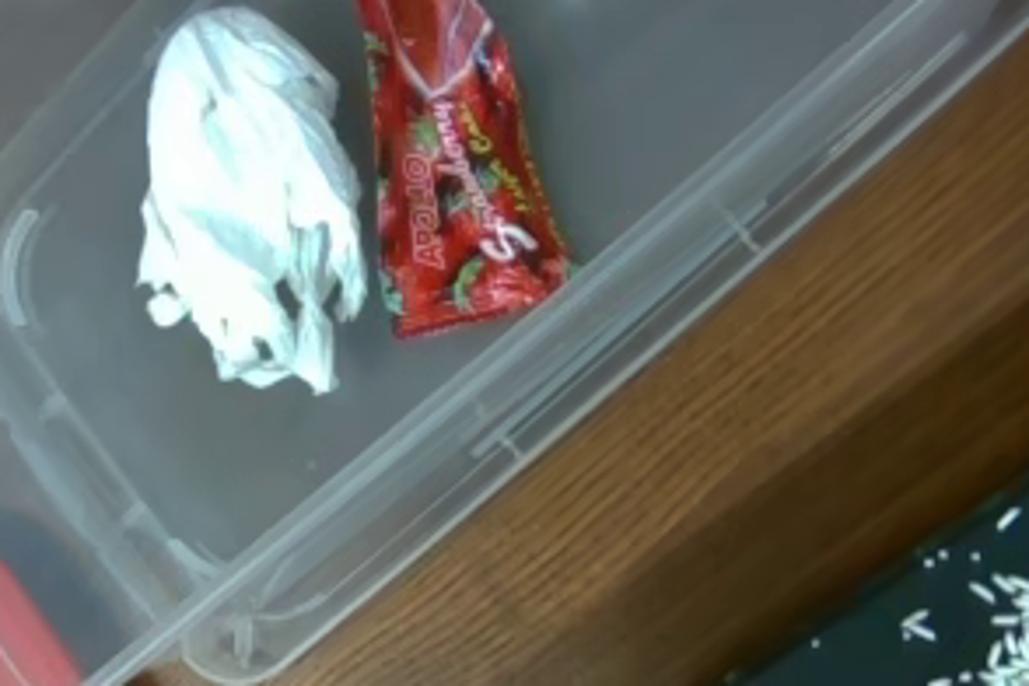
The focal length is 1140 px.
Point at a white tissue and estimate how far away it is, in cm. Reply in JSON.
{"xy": [250, 187], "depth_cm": 31.7}
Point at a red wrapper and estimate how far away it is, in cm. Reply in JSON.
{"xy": [467, 229], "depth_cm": 30.7}
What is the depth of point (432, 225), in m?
0.312
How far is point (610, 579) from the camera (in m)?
0.319
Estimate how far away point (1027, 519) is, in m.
0.285
